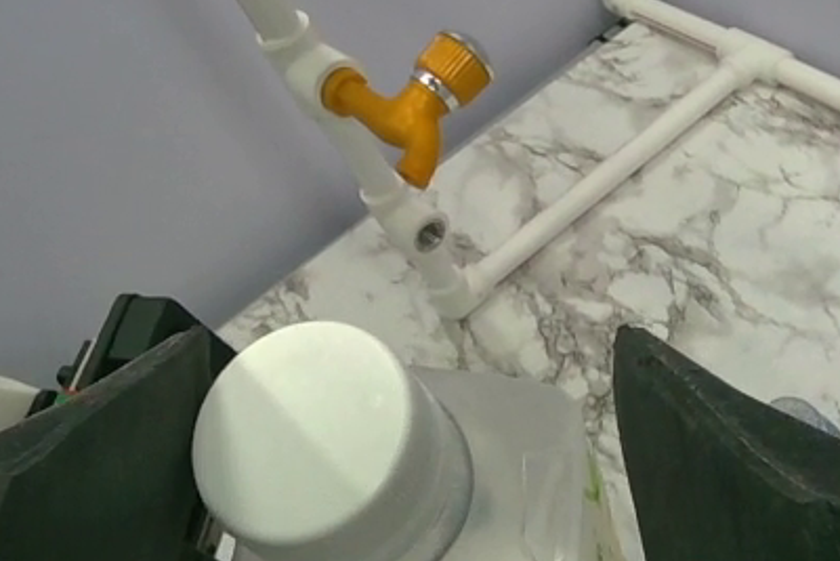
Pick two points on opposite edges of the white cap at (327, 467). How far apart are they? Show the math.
Actual size: about 3.5 cm
Opposite edges: (248, 547), (414, 381)
Size in the image = sqrt((414 - 248)^2 + (547 - 381)^2) = 235 px
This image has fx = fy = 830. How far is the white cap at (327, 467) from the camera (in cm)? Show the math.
Distance = focal length * actual size / size in the image = 830 * 3.5 / 235 = 12.4 cm
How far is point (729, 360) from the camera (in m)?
0.62
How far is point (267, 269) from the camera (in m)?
0.85
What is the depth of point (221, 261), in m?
0.81
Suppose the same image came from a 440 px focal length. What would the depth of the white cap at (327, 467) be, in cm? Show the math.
Distance = focal length * actual size / size in the image = 440 * 3.5 / 235 = 6.6 cm
